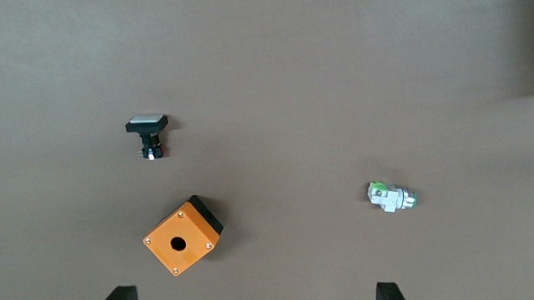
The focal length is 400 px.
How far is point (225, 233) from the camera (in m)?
0.613
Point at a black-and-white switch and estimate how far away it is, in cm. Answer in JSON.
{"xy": [147, 134], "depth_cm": 56.1}
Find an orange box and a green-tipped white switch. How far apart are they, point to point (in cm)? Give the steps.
Orange box: pixel (182, 237), depth ~ 54.9 cm
Green-tipped white switch: pixel (391, 196), depth ~ 55.1 cm
Gap in the image plane ~ 29.1 cm
Depth gap = 55.1 - 54.9 = 0.2 cm
Straight-line distance = sqrt(gap in the image plane**2 + depth gap**2) = sqrt(29.1**2 + 0.2**2) = 29.1 cm
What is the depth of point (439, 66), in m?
0.539
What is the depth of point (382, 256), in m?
0.607
